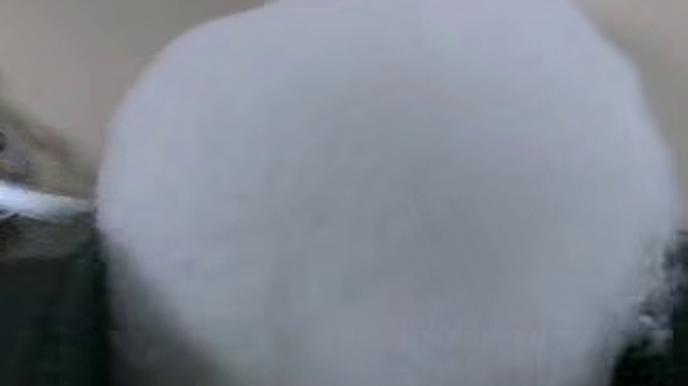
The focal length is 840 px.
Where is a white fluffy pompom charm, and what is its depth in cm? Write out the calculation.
Position in the image: (388, 212)
Edge pixels: (102, 167), (661, 280)
Apparent span = √((661 - 102)² + (280 - 167)²) = 570 px
Actual span ≈ 5.5 cm
Depth = focal length × actual span / apparent span = 840 × 5.5 / 570 = 8.1 cm
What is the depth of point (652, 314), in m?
0.08
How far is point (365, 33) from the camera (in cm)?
7.9
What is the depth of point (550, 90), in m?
0.08
